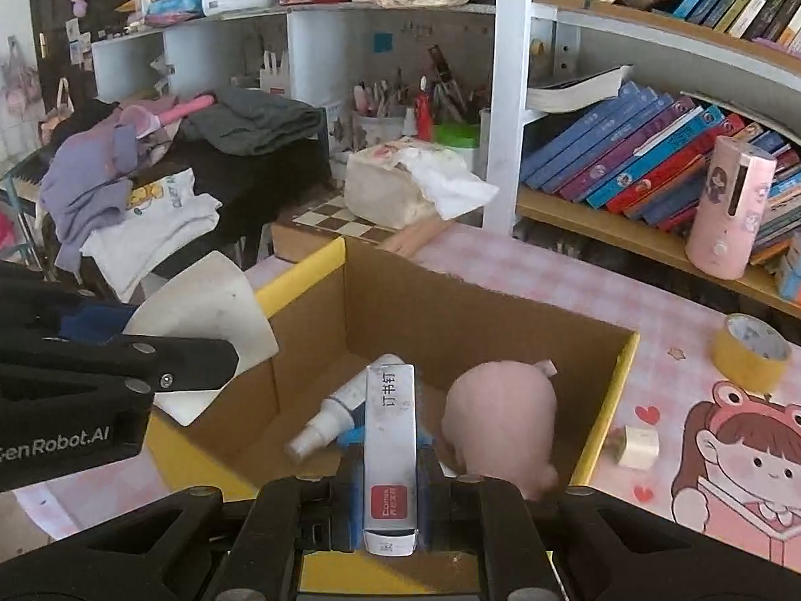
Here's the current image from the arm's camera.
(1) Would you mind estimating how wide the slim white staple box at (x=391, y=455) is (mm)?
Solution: Just about 14mm.
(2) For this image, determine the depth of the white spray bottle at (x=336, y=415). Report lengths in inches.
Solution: Roughly 14.1in.
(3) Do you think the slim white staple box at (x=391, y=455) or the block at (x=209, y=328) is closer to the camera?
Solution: The closer one is the slim white staple box.
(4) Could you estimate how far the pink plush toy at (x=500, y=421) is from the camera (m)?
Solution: The pink plush toy at (x=500, y=421) sits about 0.300m away.
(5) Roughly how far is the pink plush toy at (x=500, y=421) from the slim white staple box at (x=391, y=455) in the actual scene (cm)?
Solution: 18.4cm
